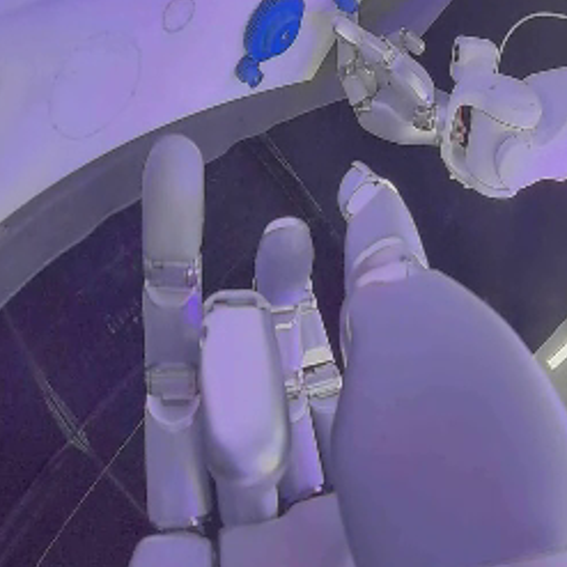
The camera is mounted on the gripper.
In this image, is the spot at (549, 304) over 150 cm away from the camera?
No
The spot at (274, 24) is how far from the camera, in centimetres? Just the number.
23.1
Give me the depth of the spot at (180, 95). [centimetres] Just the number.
24.1
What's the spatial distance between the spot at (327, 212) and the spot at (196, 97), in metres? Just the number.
0.710
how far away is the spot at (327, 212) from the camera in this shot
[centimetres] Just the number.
93.7
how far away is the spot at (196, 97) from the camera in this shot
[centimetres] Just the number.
26.1
